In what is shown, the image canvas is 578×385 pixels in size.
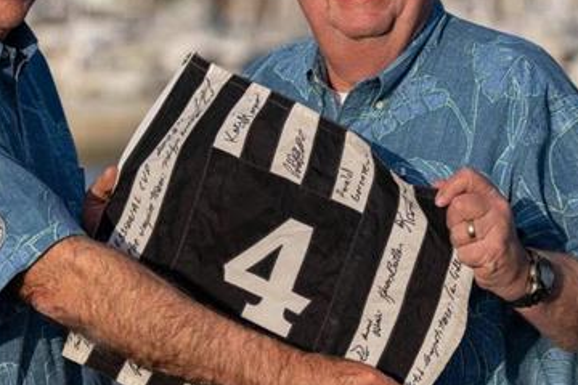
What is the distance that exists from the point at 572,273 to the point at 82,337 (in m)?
0.81

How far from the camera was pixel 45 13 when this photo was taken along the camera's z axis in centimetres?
6769

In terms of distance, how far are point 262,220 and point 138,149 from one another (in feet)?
0.77

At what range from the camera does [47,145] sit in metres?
3.65

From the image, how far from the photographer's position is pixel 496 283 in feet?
10.8

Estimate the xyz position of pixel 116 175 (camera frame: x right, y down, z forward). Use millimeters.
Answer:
(-289, -28, 3431)

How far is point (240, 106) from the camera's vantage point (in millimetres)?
3405

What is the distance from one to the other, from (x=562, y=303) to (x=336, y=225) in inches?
15.4

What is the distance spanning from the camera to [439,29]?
3.72m

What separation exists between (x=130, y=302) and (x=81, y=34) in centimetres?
5907

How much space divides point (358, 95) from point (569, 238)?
473mm

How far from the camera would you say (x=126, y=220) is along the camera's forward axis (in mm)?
3373

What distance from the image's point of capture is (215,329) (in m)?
3.24

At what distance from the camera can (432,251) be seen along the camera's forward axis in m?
3.35

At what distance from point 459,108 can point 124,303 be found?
0.78 m

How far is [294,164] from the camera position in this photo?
3385 millimetres

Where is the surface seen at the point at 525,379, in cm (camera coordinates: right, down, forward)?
(42, 33, 366)

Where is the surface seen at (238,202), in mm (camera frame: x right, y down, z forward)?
(-83, 17, 3375)
